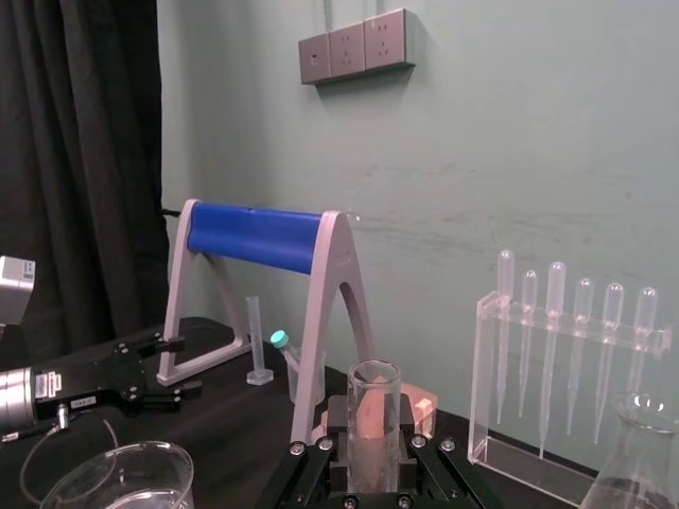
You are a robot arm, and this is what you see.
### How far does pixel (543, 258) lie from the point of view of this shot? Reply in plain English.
Roughly 0.678 m.

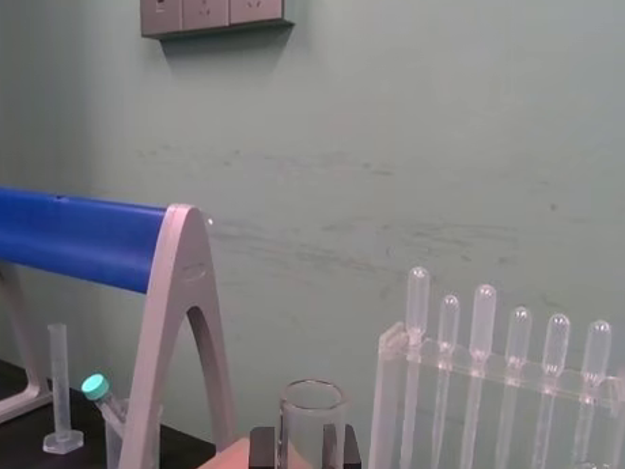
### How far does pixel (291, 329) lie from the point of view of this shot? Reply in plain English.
Roughly 0.812 m.

